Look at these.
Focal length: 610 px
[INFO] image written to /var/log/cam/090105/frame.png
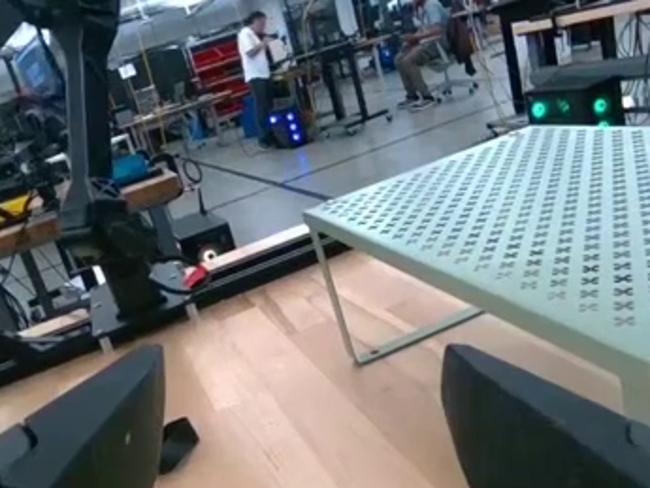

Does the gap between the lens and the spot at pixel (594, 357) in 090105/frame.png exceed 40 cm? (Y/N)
N

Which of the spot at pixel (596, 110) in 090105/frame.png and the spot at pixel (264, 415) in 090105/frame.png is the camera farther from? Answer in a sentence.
The farther one is the spot at pixel (596, 110) in 090105/frame.png.

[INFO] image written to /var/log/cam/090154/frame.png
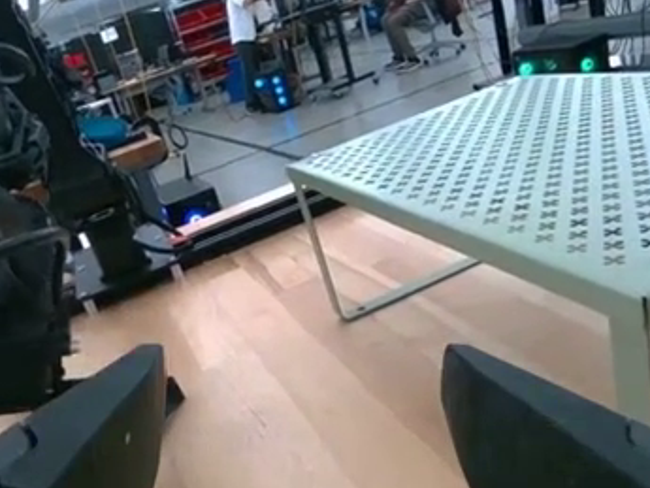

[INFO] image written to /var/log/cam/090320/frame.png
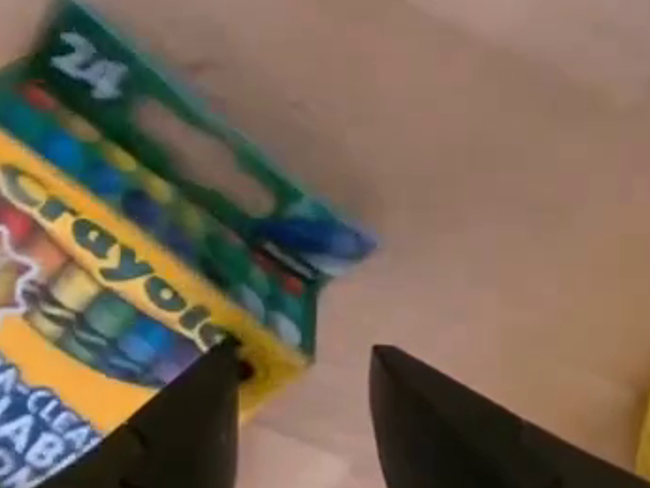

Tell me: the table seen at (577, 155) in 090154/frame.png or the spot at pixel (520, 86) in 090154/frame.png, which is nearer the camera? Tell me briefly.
The table seen at (577, 155) in 090154/frame.png.

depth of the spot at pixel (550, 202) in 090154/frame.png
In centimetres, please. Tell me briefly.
Approximately 27.5 cm.

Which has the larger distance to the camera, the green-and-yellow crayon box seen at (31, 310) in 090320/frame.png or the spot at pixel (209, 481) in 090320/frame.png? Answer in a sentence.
The green-and-yellow crayon box seen at (31, 310) in 090320/frame.png, it's more distant.

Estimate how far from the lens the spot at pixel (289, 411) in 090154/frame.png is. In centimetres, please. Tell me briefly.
Approximately 41.0 cm.

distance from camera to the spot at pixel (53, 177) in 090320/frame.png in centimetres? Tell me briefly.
Somewhere near 9.2 cm.

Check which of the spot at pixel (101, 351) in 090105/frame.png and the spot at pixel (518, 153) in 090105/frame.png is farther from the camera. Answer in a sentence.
The spot at pixel (101, 351) in 090105/frame.png is further.

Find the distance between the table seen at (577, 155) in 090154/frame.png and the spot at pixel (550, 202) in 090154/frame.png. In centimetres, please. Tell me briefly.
Best guess: 5.9 cm.

